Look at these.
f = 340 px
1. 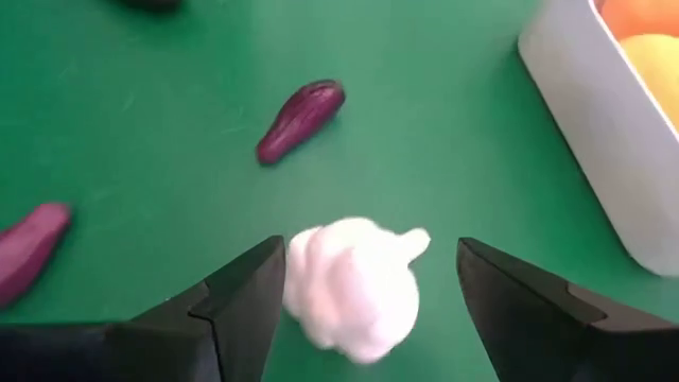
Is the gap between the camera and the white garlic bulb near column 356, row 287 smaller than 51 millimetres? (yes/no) No.
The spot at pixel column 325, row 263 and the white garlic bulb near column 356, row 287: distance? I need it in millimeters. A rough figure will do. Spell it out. Fourteen millimetres.
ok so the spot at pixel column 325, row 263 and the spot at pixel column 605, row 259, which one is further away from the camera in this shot The spot at pixel column 605, row 259.
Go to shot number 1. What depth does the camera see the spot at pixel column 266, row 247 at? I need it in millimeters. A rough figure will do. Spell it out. Ninety-five millimetres.
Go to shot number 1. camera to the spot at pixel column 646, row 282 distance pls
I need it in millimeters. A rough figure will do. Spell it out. One hundred eighty-five millimetres.
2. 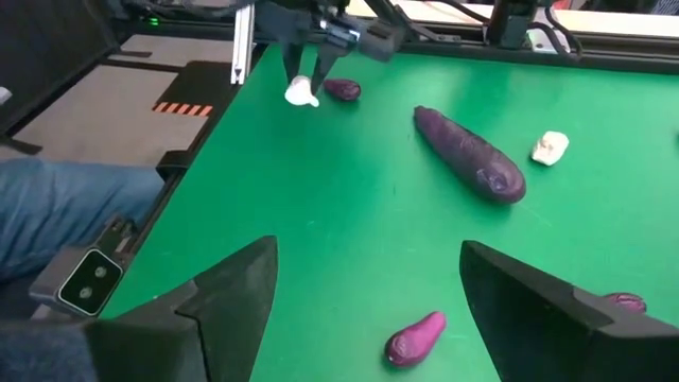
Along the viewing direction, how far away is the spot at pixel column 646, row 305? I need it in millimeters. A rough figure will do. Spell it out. Two hundred seventy-five millimetres.
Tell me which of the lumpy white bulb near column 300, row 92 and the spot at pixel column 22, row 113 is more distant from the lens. The spot at pixel column 22, row 113.
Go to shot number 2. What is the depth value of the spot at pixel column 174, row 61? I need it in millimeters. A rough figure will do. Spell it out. Two thousand two hundred twenty-three millimetres.
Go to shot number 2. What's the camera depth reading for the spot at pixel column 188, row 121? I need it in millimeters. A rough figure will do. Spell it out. One thousand eight hundred twenty-three millimetres.
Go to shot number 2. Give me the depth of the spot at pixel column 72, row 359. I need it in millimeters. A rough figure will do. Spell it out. Thirty-five millimetres.
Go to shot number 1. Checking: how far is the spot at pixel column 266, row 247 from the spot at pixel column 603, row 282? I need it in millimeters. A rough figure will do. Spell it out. One hundred eighty-seven millimetres.
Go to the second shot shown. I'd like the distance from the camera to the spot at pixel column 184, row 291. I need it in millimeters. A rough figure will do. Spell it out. Sixty-eight millimetres.
